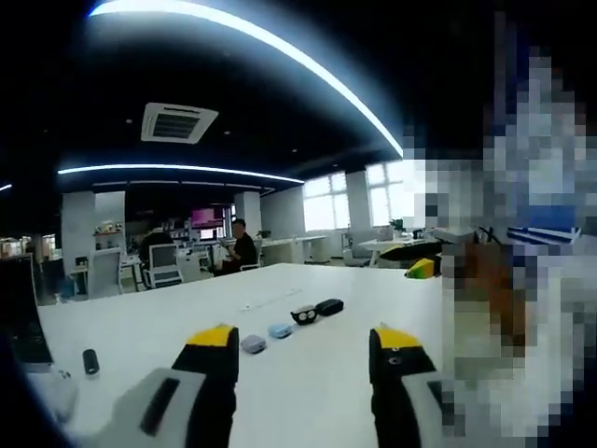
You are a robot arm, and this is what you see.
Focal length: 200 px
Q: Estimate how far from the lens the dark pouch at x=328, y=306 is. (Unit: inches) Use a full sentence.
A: Measured from the camera, the dark pouch at x=328, y=306 is 21.2 inches away.
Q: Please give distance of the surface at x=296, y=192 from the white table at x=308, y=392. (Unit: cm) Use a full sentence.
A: In the real scene, the surface at x=296, y=192 and the white table at x=308, y=392 are separated by 653.9 centimetres, point to point.
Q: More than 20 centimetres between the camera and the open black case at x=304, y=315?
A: Yes
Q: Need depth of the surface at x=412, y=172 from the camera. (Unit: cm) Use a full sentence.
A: The estimated depth of the surface at x=412, y=172 from the camera is 428.0 centimetres.
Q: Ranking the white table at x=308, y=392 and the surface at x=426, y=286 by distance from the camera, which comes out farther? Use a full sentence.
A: From the camera's viewpoint, the farther of the white table at x=308, y=392 and the surface at x=426, y=286 is the surface at x=426, y=286.
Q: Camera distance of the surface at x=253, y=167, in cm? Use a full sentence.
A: The surface at x=253, y=167 has a depth from the camera of 464.4 centimetres.
